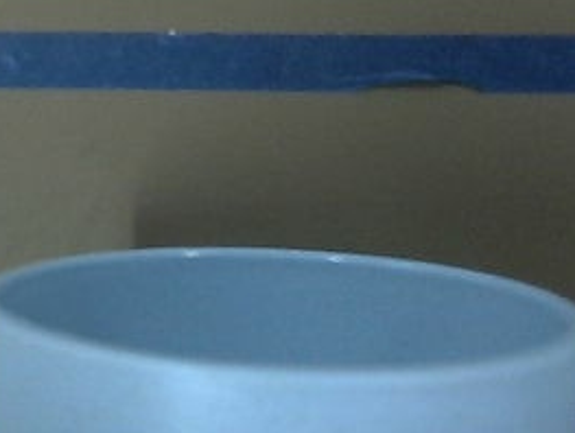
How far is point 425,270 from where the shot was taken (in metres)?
0.17

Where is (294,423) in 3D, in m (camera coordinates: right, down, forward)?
(0.001, 0.021, 0.102)

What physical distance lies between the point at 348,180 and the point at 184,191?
1.10 inches

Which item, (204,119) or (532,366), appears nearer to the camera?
(532,366)

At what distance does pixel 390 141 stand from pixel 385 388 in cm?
7.7

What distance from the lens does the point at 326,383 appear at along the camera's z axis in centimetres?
10.2

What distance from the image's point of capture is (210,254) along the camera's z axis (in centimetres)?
17.0

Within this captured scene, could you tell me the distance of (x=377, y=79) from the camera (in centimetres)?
17.4

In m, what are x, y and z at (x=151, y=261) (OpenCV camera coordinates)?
(-0.023, 0.007, 0.167)

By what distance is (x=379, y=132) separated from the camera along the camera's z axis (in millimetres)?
175

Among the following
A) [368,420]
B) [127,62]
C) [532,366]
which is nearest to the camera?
[368,420]

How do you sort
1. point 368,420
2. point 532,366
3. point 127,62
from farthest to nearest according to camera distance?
1. point 127,62
2. point 532,366
3. point 368,420

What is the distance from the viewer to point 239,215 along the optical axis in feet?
0.57

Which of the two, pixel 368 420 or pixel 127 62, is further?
pixel 127 62

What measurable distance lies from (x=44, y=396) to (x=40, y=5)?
0.08 meters

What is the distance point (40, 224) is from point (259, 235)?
0.04 meters

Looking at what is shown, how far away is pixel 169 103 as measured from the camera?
17.2cm

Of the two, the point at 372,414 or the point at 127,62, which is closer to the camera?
the point at 372,414

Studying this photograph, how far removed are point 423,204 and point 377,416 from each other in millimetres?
76

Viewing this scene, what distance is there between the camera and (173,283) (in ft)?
0.55

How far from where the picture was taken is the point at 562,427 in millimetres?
134

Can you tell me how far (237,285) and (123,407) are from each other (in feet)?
0.22

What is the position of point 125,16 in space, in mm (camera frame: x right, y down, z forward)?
(-28, -34, 171)
